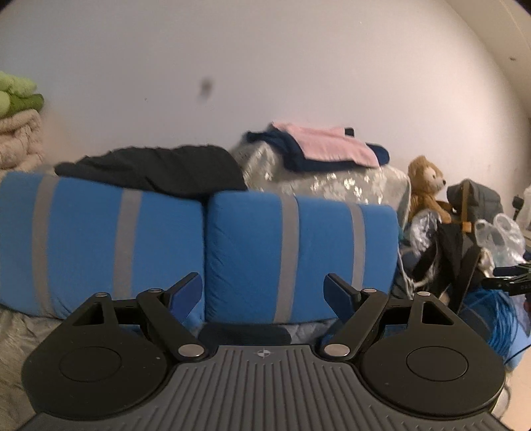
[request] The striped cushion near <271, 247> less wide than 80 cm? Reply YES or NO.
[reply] YES
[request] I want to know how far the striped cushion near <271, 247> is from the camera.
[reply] Around 55.6 cm
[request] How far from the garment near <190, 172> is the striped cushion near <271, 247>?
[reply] Around 26.0 cm
